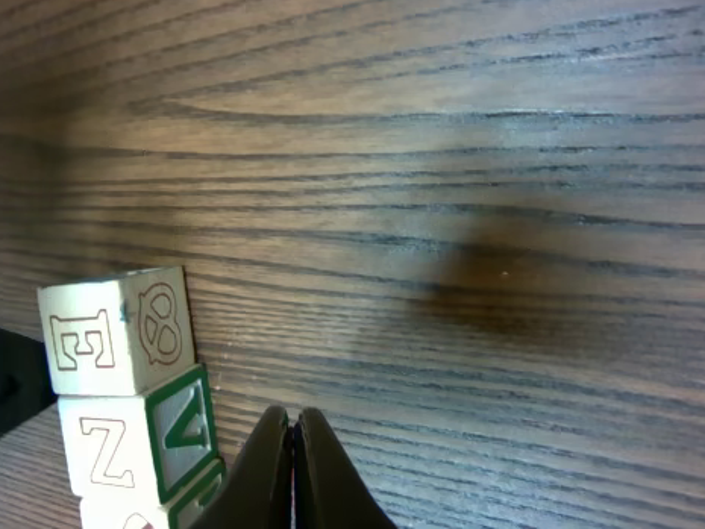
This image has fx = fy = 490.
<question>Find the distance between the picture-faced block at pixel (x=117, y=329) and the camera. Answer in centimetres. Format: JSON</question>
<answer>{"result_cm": 12}</answer>
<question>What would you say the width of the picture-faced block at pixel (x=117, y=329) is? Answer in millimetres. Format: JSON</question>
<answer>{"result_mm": 39}</answer>
